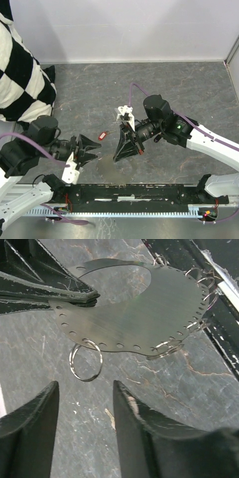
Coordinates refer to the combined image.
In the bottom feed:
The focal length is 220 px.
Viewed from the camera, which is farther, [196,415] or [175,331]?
[196,415]

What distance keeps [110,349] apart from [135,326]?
2.9cm

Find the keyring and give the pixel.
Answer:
[86,360]

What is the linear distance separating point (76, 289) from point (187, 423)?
321mm

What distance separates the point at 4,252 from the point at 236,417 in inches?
14.35

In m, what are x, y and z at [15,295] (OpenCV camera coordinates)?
(-0.069, -0.042, 0.135)

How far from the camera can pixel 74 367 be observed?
546 mm

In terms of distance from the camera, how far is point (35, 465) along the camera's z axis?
0.078m

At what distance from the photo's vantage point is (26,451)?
0.067 meters

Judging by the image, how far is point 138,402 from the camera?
4.24 inches

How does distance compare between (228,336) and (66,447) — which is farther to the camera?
(66,447)

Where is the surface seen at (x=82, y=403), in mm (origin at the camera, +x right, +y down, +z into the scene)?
(-93, 112, 526)

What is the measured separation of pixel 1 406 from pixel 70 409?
38.9 centimetres

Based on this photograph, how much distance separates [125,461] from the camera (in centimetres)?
10.4

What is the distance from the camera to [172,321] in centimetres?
14.8

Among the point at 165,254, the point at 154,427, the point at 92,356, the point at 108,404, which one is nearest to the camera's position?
the point at 154,427

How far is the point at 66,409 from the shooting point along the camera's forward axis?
558 millimetres

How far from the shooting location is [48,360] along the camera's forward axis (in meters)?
0.614
